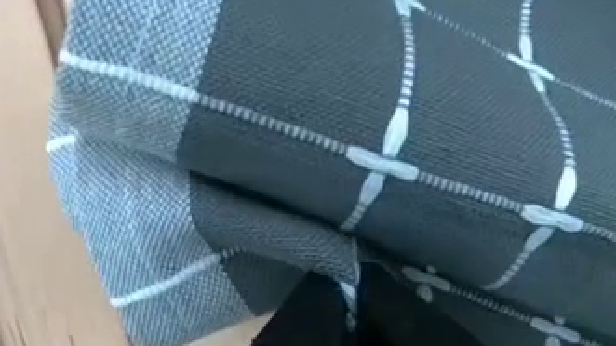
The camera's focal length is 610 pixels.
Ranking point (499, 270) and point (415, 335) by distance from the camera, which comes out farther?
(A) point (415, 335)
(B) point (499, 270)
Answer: B
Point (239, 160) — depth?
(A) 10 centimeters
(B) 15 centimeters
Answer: A
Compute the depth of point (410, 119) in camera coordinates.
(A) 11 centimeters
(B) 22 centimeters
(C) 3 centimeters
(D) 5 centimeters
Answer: A
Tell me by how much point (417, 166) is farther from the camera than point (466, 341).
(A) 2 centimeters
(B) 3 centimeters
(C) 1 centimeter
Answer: B
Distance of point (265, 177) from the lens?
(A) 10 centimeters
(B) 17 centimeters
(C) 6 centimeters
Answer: A
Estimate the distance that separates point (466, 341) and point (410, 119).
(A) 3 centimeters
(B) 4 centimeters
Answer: B
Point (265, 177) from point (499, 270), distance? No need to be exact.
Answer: 5 centimeters
